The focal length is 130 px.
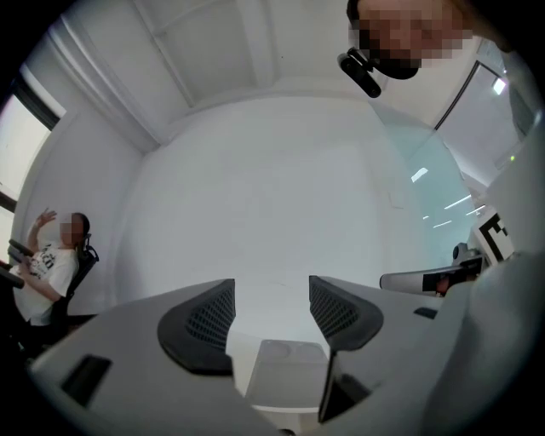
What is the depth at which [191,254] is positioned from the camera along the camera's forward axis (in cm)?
59.6

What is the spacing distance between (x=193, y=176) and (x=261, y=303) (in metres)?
0.855

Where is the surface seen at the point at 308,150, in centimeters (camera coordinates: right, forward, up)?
(21.1, 71.0, 40.6)

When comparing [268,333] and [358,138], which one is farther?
[358,138]

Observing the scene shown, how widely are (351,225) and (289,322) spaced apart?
1.658ft

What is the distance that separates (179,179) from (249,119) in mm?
723

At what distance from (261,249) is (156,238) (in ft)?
2.351

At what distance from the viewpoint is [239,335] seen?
0.440 meters

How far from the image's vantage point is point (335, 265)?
499 millimetres

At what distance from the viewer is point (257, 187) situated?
667mm

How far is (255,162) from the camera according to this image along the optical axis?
2.387 feet

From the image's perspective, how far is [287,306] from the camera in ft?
1.544

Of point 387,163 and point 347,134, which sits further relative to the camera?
point 347,134

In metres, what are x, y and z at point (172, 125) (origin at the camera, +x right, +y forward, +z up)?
(-1.275, 1.163, 1.161)

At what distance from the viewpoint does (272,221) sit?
0.596 m

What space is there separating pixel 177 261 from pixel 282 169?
0.774 m

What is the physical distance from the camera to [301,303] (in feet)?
1.534

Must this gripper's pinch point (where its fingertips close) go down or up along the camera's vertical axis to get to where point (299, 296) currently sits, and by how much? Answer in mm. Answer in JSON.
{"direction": "down", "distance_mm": 276}

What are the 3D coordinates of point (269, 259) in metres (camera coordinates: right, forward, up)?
(-0.018, 0.544, -0.183)

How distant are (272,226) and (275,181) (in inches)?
9.64

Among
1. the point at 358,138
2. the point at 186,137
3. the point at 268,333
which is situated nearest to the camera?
the point at 268,333

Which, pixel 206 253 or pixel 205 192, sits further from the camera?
pixel 205 192

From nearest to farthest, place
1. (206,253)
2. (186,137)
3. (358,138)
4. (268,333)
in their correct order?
(268,333) → (206,253) → (358,138) → (186,137)

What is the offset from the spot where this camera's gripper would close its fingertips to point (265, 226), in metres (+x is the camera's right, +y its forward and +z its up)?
(-0.047, 0.484, 0.013)

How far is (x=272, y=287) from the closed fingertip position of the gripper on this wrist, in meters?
0.462

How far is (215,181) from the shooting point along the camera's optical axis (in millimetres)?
722

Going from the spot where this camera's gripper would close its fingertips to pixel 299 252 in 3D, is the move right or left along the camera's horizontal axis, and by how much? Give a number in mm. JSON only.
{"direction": "right", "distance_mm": 103}
